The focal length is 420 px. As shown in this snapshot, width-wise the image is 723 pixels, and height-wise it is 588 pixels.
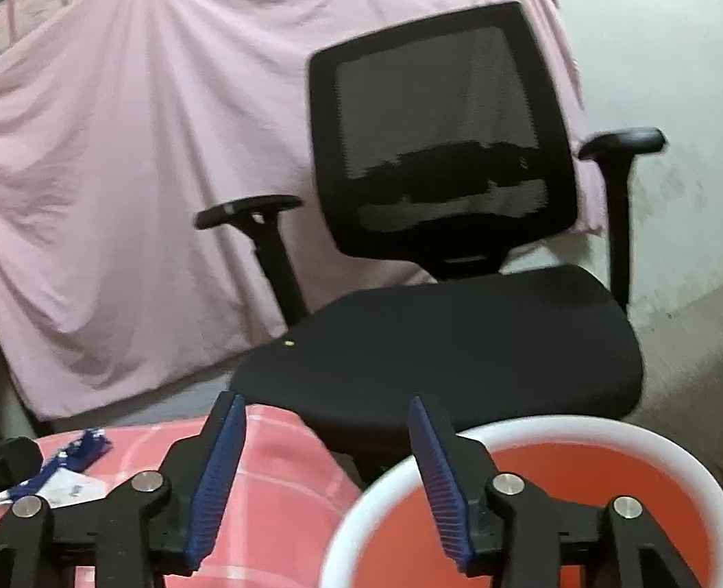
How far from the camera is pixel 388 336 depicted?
0.55m

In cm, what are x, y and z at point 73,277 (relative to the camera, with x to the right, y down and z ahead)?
(-76.8, -4.5, 94.0)

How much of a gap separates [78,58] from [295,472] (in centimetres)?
116.4

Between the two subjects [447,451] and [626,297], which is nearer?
[447,451]

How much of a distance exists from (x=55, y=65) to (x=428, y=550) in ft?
4.35

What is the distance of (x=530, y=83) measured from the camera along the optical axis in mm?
599

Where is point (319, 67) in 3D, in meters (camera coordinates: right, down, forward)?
(-0.075, -0.449, 0.748)

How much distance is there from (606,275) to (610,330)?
3.274 feet

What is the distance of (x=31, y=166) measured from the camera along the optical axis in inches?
33.25

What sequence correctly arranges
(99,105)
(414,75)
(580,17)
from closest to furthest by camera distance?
1. (414,75)
2. (99,105)
3. (580,17)

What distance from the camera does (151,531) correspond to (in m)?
0.06

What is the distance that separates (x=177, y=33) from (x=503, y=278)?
962mm

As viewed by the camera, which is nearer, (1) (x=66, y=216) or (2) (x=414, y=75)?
(2) (x=414, y=75)

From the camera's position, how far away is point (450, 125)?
686 mm

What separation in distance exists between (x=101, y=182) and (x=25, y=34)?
0.60m

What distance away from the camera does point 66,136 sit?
86.0 centimetres

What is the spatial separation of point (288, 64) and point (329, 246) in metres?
0.47

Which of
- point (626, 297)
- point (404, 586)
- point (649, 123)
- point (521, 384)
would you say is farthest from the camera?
point (649, 123)

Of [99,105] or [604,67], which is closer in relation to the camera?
[99,105]

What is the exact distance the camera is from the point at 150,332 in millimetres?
1018

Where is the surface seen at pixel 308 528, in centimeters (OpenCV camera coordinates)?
(-3.5, 16.8, 26.8)

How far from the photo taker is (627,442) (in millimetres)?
273

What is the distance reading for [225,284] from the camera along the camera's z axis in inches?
39.15
